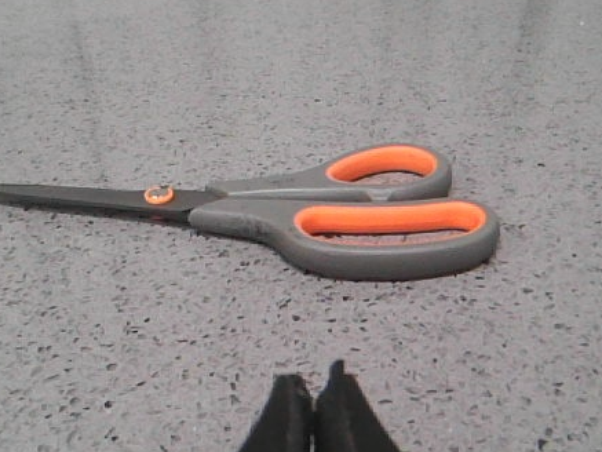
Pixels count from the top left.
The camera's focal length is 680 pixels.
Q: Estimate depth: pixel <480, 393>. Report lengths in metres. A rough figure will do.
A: approximately 0.17 metres
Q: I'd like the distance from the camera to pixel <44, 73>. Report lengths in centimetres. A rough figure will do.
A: approximately 38 centimetres
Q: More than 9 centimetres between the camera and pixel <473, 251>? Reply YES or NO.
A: YES
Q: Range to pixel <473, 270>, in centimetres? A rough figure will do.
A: approximately 22 centimetres
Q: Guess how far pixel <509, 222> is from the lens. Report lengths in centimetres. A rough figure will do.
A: approximately 24 centimetres
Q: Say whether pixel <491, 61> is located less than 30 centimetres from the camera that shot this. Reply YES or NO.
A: NO
